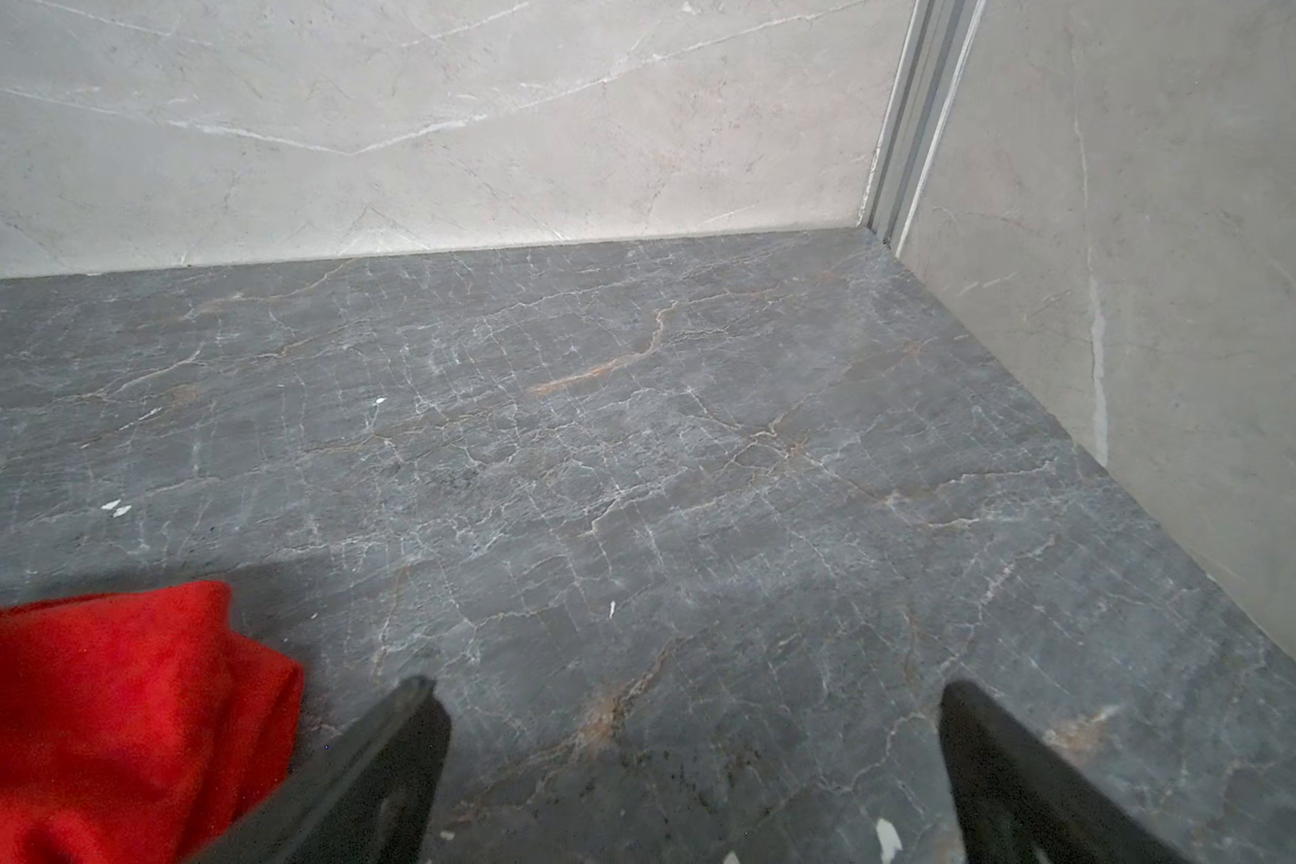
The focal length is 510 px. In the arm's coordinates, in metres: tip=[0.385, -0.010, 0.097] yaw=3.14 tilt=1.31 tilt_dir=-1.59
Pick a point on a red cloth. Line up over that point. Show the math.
Red cloth: at (146, 705)
Going straight down, the gripper lands at: (673, 826)
Error right in the image: about -0.138 m
Error up in the image: about 0.016 m
Image right, in the arm's axes = (cos(yaw), sin(yaw)) = (cos(3.14), sin(3.14)) = (-1.000, 0.002)
Image up, in the arm's axes = (-sin(yaw), cos(yaw)) = (-0.002, -1.000)
Move = error right * image right + error up * image up = -0.138 * (-1.000, 0.002) + 0.016 * (-0.002, -1.000) = (0.138, -0.016) m
New position = tip + move = (0.385, -0.010) + (0.138, -0.016) = (0.523, -0.026) m
Distance to move = sqrt(0.138^2 + (-0.016)^2) = 0.139 m
Lined up before the move (within 0.02 m)? 0.139 >= 0.02, so no
